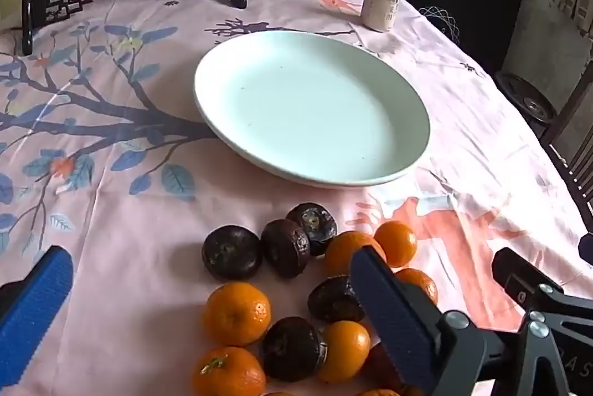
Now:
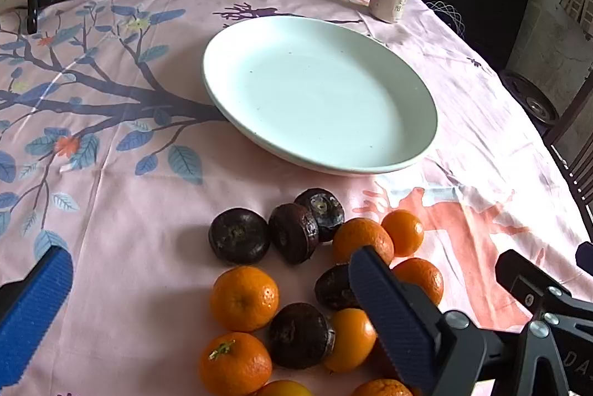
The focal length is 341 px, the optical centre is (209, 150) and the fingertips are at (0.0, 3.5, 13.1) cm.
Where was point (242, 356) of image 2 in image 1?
[235, 370]
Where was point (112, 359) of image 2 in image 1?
[109, 375]
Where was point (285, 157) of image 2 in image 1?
[276, 173]
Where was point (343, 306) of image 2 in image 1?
[335, 318]
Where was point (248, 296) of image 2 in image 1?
[240, 311]
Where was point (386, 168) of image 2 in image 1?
[379, 179]
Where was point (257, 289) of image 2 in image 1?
[248, 304]
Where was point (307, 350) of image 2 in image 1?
[300, 362]
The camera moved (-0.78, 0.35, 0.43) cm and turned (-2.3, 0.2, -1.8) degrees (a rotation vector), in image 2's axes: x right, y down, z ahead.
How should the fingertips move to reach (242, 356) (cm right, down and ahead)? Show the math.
Match in image 1: (235, 370)
Lens distortion: too large to triangulate
Estimated depth ≈ 15.4 cm
Right of the camera ≈ 1.7 cm
Down from the camera ≈ 10.8 cm
Offset = (right, down, depth) − fingertips = (1.7, 10.8, 15.4) − (0.0, 3.5, 13.1) = (1.7, 7.3, 2.3) cm
Between the fingers? no
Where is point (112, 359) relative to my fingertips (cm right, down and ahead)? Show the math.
Match in image 1: (109, 375)
Lens distortion: too large to triangulate
Estimated depth ≈ 17.3 cm
Right of the camera ≈ -5.9 cm
Down from the camera ≈ 12.8 cm
Offset = (right, down, depth) − fingertips = (-5.9, 12.8, 17.3) − (0.0, 3.5, 13.1) = (-5.9, 9.3, 4.2) cm
Between the fingers? no
